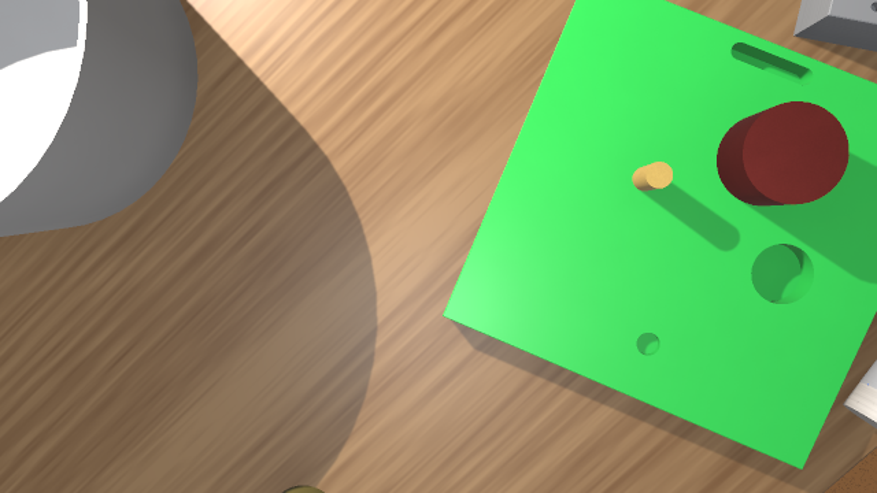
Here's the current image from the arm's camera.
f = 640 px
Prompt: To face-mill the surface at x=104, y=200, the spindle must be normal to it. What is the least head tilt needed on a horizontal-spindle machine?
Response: About 5°.

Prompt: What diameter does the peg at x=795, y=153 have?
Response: About 51mm.

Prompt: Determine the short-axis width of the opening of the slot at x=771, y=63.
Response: About 10mm.

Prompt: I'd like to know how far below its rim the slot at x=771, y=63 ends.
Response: About 14mm.

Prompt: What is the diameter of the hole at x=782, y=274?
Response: About 33mm.

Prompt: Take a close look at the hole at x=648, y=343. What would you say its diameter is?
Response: About 13mm.

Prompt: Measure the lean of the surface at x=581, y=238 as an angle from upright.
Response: About 90°.

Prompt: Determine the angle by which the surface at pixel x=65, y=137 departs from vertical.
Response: About 4°.

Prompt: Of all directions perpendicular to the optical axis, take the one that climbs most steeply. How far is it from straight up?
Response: About 85°.

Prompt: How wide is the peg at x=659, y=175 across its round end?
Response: About 14mm.

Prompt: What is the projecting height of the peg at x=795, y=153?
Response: About 36mm.

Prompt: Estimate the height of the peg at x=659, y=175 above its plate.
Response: About 29mm.

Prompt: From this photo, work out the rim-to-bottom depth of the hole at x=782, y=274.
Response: About 15mm.

